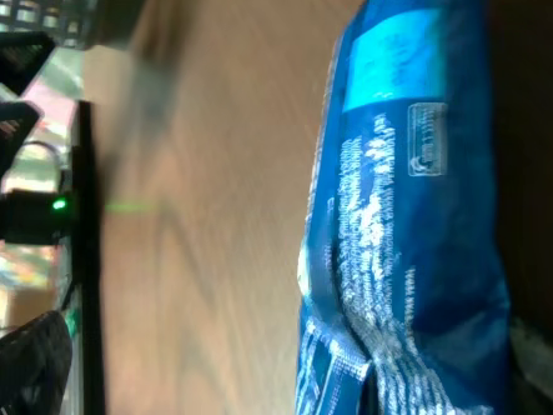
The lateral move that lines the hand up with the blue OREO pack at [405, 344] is 2.7 cm right.
